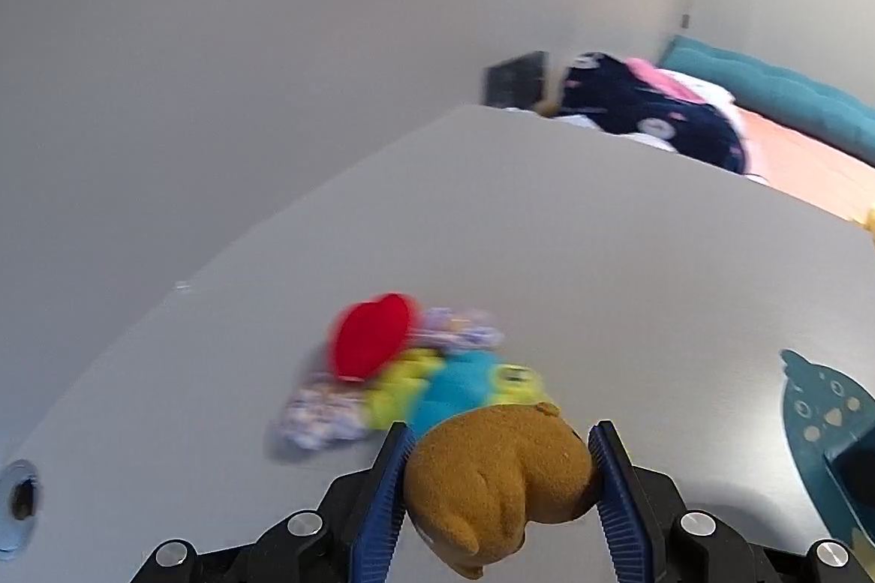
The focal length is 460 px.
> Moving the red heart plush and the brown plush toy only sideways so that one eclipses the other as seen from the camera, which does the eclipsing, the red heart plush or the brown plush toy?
the brown plush toy
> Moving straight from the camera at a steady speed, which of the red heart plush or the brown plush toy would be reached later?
the red heart plush
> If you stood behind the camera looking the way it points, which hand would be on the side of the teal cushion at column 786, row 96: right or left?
right
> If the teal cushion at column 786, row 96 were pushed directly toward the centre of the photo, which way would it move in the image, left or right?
left
